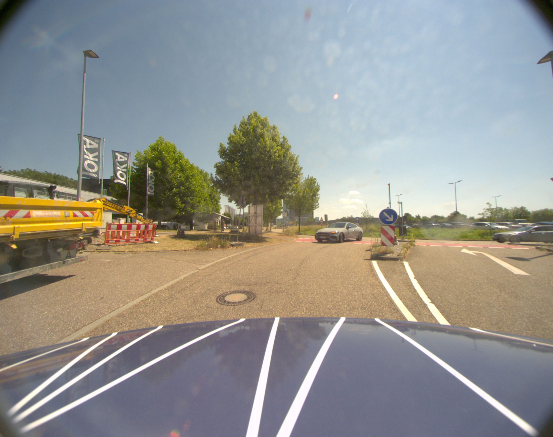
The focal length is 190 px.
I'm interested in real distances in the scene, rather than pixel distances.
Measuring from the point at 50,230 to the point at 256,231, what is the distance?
34.4ft

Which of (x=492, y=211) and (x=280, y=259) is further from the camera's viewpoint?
(x=492, y=211)

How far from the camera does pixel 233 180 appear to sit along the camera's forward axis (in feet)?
43.4

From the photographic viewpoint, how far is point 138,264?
22.0ft

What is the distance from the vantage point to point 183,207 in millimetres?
21498

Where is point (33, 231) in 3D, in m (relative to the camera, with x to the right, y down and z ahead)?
(-4.61, 0.21, 3.67)

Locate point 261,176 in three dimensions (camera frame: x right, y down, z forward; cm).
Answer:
(-110, -311, 1355)

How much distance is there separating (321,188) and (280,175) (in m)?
17.7

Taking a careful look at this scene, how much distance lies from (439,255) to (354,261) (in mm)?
4883

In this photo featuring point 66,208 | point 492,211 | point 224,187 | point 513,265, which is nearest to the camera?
point 66,208

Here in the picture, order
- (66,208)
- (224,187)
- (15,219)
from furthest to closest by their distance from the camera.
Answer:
(224,187), (66,208), (15,219)

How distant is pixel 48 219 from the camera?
13.0 feet

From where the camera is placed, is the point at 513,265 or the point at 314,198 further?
the point at 314,198

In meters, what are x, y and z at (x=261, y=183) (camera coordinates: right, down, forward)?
(-1.17, -2.71, 14.27)

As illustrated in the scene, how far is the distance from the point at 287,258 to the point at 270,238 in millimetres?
9214

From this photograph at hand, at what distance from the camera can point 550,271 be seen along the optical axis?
6.33m

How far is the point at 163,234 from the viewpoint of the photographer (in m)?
15.9

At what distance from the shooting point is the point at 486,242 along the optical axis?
2181 cm

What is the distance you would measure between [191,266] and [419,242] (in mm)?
26873

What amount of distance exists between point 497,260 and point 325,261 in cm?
729

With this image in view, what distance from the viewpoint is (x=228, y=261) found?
26.2 ft

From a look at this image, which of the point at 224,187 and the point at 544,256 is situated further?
the point at 224,187

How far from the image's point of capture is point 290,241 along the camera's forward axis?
17.1m
